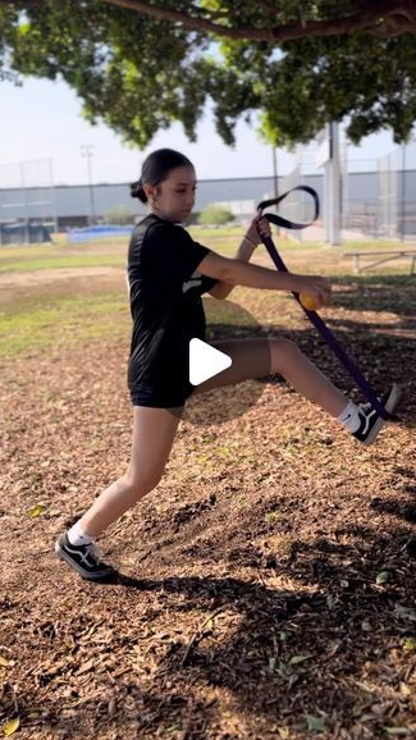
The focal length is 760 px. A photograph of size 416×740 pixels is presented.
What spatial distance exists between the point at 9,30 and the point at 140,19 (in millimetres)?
2387

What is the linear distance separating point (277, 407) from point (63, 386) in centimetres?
274

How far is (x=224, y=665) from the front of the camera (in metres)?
2.72

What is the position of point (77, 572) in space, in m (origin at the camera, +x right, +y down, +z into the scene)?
(-0.60, 0.93, 3.47)

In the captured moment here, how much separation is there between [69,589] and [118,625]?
0.42 m

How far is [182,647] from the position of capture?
287 centimetres

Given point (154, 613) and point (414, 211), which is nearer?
point (154, 613)

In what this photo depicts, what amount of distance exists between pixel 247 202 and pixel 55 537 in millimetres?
72828

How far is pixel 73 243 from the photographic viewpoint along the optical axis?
4734 cm

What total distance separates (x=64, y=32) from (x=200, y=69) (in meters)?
4.59

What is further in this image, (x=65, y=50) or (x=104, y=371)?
(x=65, y=50)

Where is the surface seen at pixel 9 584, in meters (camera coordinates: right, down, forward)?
(-0.92, 0.99, 3.51)

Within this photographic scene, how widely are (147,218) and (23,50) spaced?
11.4 metres

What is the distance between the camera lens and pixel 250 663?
2702 mm

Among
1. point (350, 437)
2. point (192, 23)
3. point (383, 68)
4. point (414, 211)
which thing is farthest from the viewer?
point (414, 211)

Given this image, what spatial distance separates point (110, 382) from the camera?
24.9ft

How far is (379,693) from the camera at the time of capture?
246cm

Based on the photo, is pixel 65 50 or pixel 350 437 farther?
pixel 65 50

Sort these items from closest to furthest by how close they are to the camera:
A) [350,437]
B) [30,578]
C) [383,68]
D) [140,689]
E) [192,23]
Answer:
1. [140,689]
2. [30,578]
3. [350,437]
4. [192,23]
5. [383,68]

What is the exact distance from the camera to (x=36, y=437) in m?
5.90

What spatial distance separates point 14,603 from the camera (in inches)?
131

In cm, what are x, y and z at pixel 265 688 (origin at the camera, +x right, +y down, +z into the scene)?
(19, 107, 256)

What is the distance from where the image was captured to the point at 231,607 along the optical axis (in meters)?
3.08
